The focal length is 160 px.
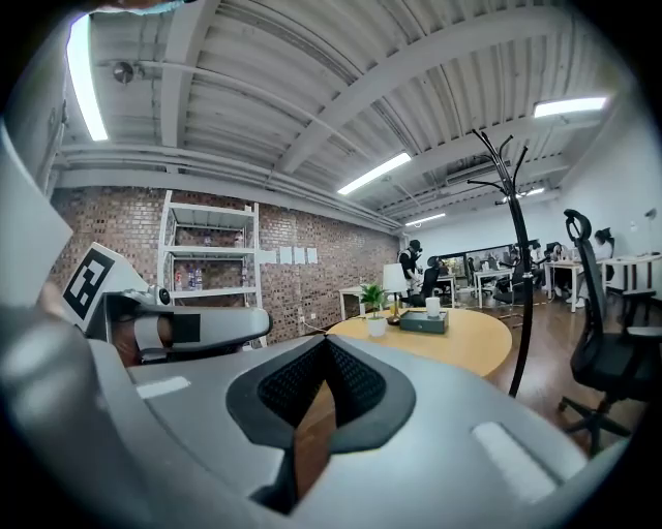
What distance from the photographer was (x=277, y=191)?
2.688 metres

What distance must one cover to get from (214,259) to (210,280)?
0.939ft

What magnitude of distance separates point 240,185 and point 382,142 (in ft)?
7.702

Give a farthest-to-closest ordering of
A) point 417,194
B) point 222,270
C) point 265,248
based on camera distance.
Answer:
point 417,194 > point 265,248 > point 222,270

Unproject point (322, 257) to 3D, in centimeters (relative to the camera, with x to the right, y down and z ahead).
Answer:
(-11.1, -6.6, 320.9)

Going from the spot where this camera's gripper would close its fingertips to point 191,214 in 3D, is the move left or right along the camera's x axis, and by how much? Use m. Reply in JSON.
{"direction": "left", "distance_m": 1.518}

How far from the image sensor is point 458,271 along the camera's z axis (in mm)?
4535

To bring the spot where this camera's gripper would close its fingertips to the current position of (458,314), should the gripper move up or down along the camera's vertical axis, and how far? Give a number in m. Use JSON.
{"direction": "down", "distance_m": 0.297}

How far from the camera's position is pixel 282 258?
262.9 centimetres

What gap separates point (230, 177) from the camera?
1.891m

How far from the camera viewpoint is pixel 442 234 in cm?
456.5

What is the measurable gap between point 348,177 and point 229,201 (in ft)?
7.379

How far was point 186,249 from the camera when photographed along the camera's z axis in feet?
4.220

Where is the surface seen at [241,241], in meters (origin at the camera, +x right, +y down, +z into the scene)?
(-1.159, -0.267, 1.976)

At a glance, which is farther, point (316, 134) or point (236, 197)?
point (236, 197)

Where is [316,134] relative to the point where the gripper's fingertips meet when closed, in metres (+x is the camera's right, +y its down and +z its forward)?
(-0.130, -1.546, 1.473)

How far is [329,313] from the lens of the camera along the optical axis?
3.150 metres

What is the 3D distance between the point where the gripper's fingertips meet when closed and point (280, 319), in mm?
2624

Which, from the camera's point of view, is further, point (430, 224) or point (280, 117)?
point (430, 224)

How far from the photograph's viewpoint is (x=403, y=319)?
80.0 cm

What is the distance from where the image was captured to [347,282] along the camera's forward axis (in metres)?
3.618

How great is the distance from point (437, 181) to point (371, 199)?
1.692 meters

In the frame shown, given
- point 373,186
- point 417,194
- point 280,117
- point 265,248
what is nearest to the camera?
point 280,117

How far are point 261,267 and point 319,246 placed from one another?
4.144 feet

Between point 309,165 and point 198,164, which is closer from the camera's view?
point 198,164

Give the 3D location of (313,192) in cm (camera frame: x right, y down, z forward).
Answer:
(-25.1, -125.3, 276.4)

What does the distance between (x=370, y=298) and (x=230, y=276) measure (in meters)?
2.002
